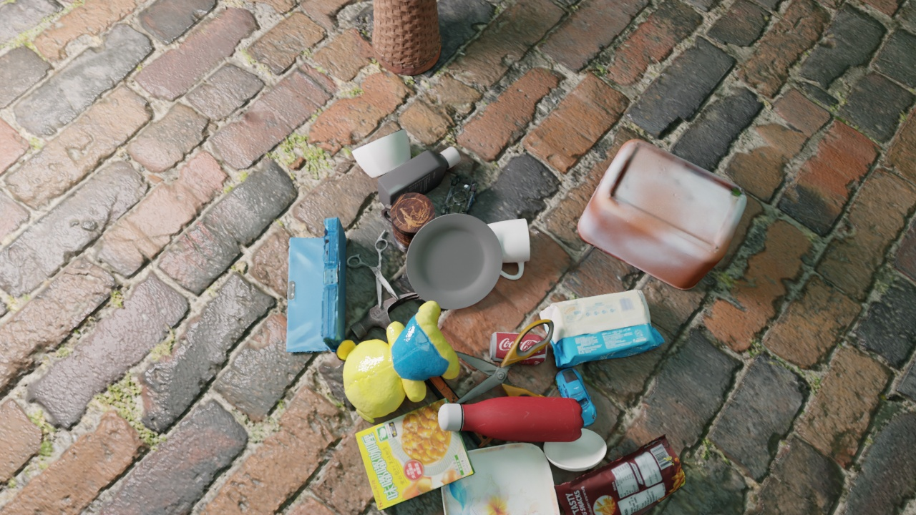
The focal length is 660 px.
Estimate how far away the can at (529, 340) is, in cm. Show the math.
Opposite edges: (489, 348), (546, 350)
Real size parallel to the image plane ≈ 10.2 cm
Apparent size = √((546 - 489)² + (350 - 348)²) = 57 px
Distance = focal length · real size / apparent size = 660 · 10.2 / 57 = 118.1 cm
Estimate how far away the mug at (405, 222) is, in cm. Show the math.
Opposite edges: (430, 200), (396, 243)
Real size parallel to the image plane ≈ 10.3 cm
Apparent size = √((430 - 396)² + (243 - 200)²) = 55 px
Distance = focal length · real size / apparent size = 660 · 10.3 / 55 = 123.6 cm
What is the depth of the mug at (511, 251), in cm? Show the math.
Opposite edges: (505, 220), (517, 279)
Real size parallel to the image plane ≈ 11.4 cm
Apparent size = √((517 - 505)² + (279 - 220)²) = 60 px
Distance = focal length · real size / apparent size = 660 · 11.4 / 60 = 125.4 cm
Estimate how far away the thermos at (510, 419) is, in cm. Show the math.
Opposite edges: (437, 419), (582, 419)
Real size parallel to the image plane ≈ 24.0 cm
Apparent size = 582 - 437 = 145 px
Distance = focal length · real size / apparent size = 660 · 24.0 / 145 = 109.2 cm
